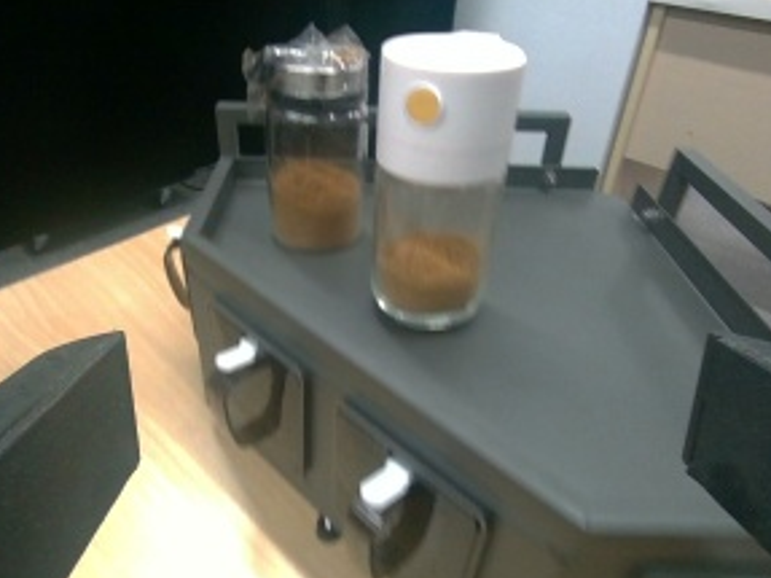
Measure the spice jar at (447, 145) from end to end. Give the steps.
Physical span ≈ 14.3 cm
Opposite edges: (435, 330), (455, 32)
Span in pixels = √((455 - 435)² + (330 - 32)²) = 299 px
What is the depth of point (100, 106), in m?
1.52
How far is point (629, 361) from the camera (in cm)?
30.6
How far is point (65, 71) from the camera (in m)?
1.42
